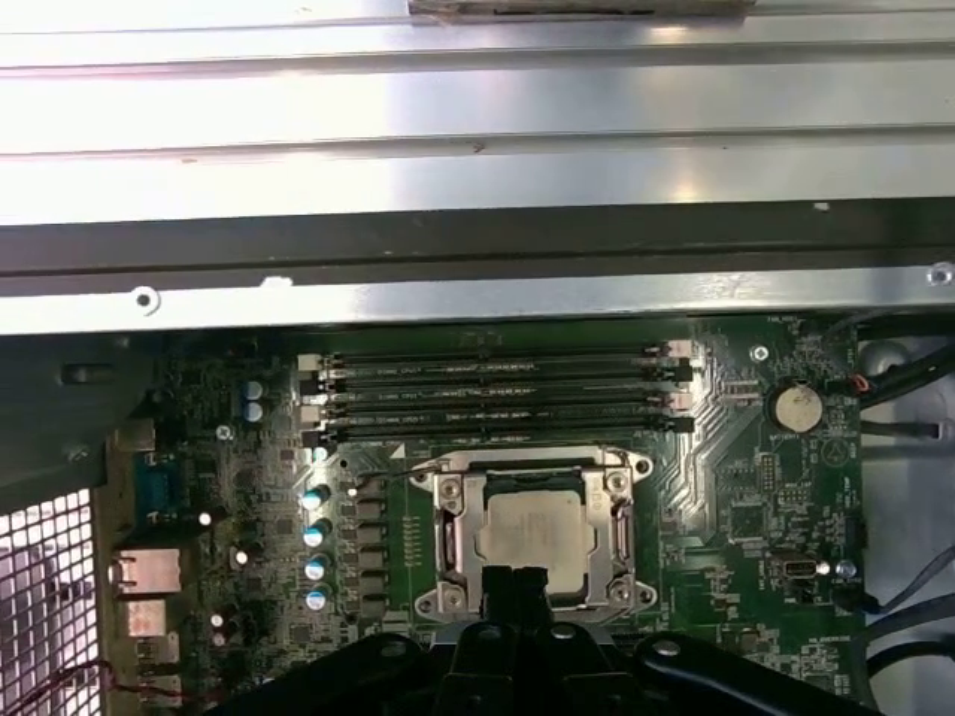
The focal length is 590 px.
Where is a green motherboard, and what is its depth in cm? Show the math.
Pixel: (320, 440)
Endpoints: (137, 501), (860, 505)
Apparent span = sqrt((860 - 137)**2 + (505 - 501)**2) = 723 px
Actual span ~ 30.3 cm
Depth = focal length * actual span / apparent span = 590 * 30.3 / 723 = 24.7 cm
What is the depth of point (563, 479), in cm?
24.6
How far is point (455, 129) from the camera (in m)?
0.275
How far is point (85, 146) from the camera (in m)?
0.272
